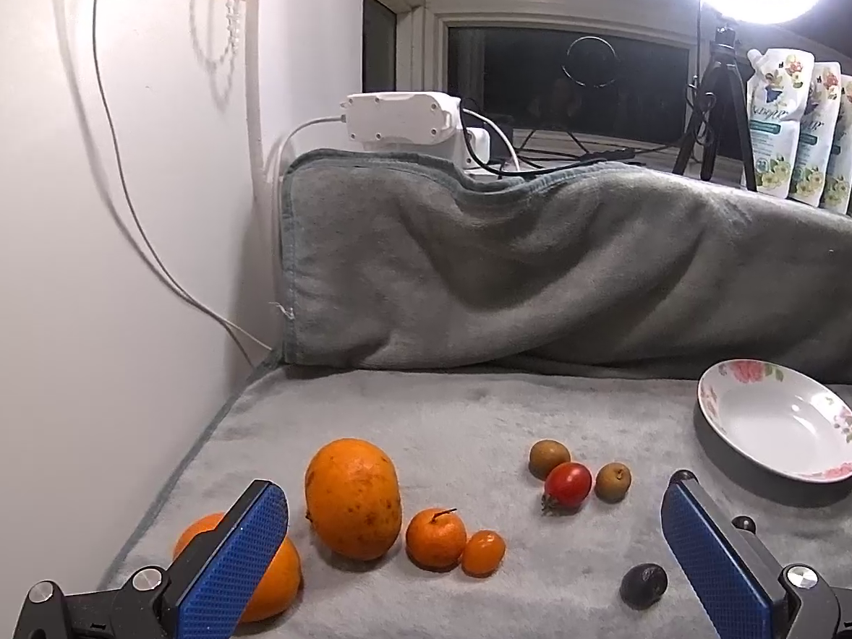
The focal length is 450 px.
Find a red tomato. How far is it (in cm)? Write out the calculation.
Pixel: (570, 482)
Endpoints: (559, 505), (577, 462)
Size in the image = sqrt((577 - 559)^2 + (505 - 462)^2) = 47 px
Actual size: about 3.1 cm
Distance = focal length * actual size / size in the image = 450 * 3.1 / 47 = 29.7 cm
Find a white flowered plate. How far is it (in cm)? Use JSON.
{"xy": [779, 417], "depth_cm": 35.8}
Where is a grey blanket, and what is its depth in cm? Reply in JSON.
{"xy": [409, 264], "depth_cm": 40.9}
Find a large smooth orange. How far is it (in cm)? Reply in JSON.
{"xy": [348, 482], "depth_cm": 23.0}
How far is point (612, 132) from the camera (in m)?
1.05
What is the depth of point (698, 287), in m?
0.38
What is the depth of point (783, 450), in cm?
32.1
